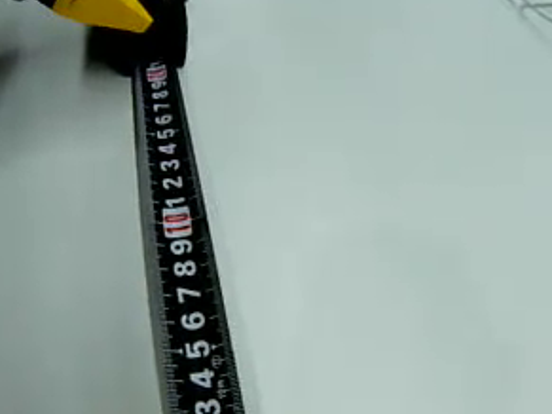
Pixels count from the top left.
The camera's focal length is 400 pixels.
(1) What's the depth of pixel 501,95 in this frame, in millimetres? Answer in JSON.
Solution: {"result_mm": 239}
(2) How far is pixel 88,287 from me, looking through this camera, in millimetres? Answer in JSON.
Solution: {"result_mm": 141}
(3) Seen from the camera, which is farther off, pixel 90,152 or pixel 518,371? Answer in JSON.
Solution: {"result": "pixel 90,152"}
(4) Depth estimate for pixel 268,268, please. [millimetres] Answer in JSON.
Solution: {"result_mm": 153}
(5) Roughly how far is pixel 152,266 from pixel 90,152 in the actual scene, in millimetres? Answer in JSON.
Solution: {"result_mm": 76}
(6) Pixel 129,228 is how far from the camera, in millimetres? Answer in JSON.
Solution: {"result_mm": 157}
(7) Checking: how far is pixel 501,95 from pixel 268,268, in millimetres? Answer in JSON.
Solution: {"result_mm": 208}
